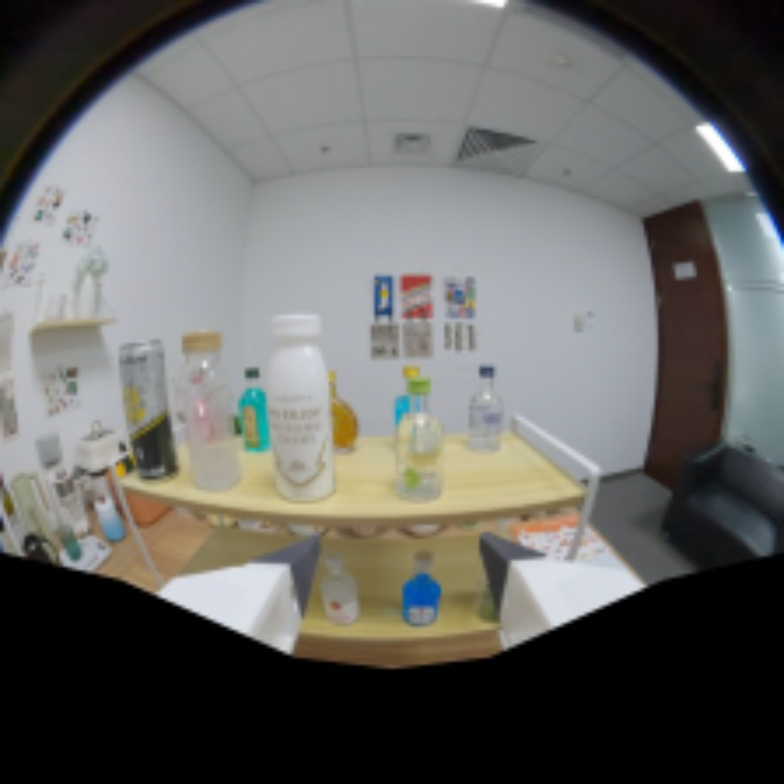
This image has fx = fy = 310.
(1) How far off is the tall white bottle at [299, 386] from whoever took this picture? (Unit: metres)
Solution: 0.220 m
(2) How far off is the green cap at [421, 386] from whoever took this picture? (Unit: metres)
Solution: 0.232 m
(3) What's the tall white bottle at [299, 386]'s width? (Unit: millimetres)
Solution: 50 mm
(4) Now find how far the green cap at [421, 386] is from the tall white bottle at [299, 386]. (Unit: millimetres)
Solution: 92 mm
